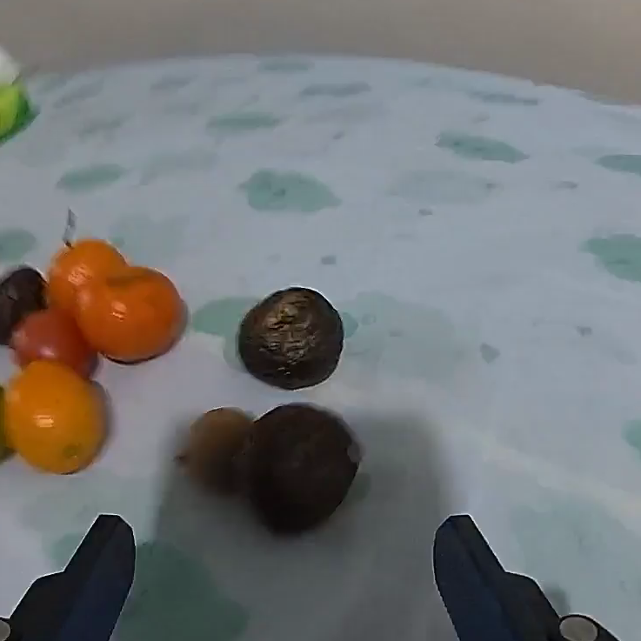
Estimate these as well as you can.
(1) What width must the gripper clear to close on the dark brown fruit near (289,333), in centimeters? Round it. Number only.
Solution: 4
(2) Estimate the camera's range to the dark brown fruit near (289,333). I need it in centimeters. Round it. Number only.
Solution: 18
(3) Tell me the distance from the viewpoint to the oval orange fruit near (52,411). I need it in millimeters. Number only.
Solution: 163
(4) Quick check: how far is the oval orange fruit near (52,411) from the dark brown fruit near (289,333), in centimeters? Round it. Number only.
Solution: 8
